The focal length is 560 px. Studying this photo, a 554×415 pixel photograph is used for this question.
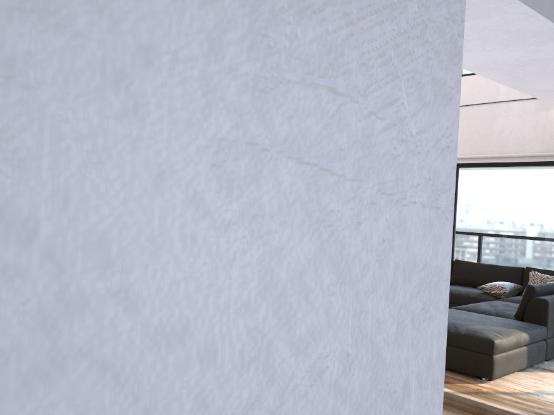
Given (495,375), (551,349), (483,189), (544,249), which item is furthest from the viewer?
(483,189)

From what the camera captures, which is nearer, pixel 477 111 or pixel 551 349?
pixel 551 349

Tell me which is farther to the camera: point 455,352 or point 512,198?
point 512,198

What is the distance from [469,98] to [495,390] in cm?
497

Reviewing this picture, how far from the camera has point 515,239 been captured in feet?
24.6

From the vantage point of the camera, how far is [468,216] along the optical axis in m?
8.01

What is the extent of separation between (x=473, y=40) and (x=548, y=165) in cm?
548

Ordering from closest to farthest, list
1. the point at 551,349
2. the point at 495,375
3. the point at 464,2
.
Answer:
1. the point at 464,2
2. the point at 495,375
3. the point at 551,349

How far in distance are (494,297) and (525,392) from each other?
8.20ft

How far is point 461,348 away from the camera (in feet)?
14.7

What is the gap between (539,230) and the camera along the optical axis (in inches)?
286

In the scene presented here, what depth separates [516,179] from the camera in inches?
296

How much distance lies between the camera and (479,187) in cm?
791

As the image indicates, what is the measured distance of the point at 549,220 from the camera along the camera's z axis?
283 inches

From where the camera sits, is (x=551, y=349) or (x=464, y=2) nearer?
(x=464, y=2)

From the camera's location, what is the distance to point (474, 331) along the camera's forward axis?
4.47 metres

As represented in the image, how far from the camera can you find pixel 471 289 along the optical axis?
22.5 ft

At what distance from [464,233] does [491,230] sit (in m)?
0.42

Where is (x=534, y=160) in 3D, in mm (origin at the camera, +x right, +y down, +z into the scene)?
(3365, -615, 7250)

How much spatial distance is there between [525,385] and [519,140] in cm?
407

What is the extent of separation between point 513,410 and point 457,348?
0.82m

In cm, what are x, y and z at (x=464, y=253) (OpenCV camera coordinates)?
(272, 67, 804)

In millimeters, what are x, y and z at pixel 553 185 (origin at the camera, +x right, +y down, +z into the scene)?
(3565, -284, 7165)
